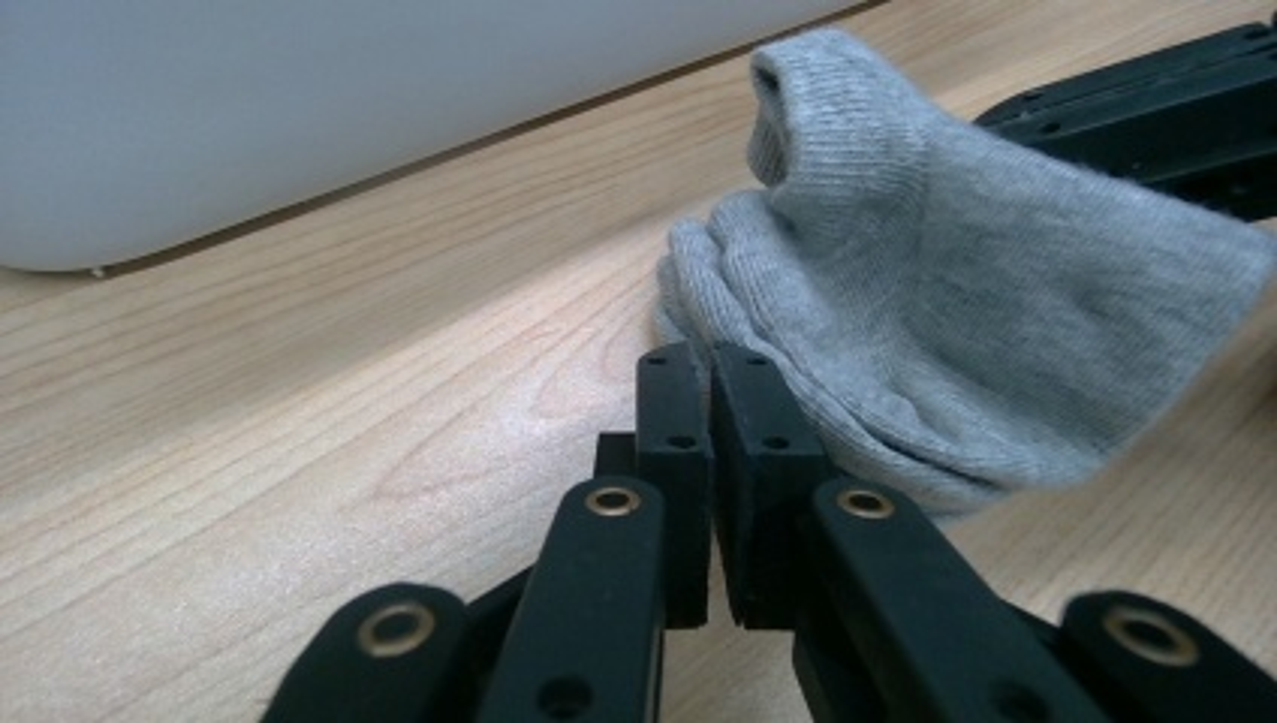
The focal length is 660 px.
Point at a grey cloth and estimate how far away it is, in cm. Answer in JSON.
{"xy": [992, 299], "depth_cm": 8.9}
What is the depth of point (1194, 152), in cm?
9.0
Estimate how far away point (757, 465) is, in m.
0.064
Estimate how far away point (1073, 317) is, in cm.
8.4
